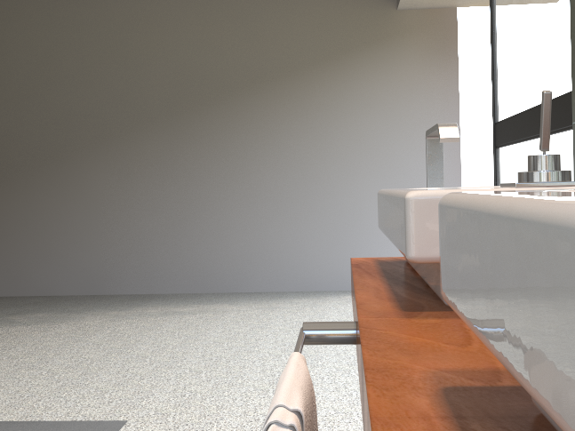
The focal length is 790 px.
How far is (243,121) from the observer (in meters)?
6.60

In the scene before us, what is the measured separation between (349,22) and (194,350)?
3385mm

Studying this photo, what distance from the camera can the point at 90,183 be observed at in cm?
671

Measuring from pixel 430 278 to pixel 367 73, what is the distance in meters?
5.55

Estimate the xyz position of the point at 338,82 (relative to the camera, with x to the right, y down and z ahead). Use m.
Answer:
(0.42, -1.11, 6.54)

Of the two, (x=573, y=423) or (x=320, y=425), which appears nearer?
(x=573, y=423)

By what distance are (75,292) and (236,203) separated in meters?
1.59

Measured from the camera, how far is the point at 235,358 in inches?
160

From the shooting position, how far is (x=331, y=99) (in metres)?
6.55

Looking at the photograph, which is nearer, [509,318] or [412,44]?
[509,318]

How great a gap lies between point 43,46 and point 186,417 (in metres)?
4.61

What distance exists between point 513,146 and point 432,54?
2.43 metres

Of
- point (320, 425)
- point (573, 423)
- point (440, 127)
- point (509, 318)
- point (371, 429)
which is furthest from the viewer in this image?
point (320, 425)

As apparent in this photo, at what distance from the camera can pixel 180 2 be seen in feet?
21.7

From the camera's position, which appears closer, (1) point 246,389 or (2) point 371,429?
(2) point 371,429

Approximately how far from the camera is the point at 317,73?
21.5 feet

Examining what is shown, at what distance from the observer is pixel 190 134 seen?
6.64 meters

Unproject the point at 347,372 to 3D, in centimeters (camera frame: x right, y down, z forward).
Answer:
(28, 73, 368)

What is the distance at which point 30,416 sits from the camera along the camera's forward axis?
3093 millimetres

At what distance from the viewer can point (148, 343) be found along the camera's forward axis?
4518mm

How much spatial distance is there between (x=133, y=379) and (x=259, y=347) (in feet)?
2.91

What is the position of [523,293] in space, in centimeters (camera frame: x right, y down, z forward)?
(10, 3, 33)

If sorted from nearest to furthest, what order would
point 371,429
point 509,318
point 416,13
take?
point 509,318 < point 371,429 < point 416,13
